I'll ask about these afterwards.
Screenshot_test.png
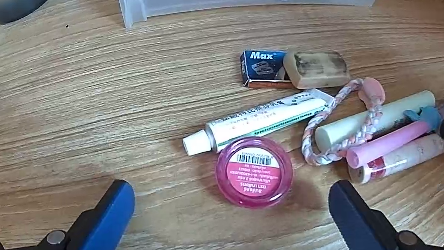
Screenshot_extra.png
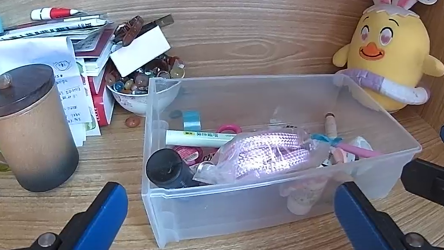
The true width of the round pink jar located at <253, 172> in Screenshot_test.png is 3.6 centimetres.
